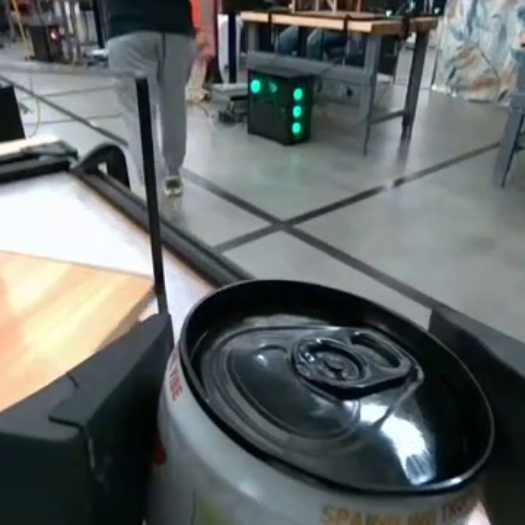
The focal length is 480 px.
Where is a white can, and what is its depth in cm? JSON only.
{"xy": [305, 444], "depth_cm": 7.1}
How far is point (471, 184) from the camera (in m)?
2.89
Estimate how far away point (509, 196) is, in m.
2.74
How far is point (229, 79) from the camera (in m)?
4.80
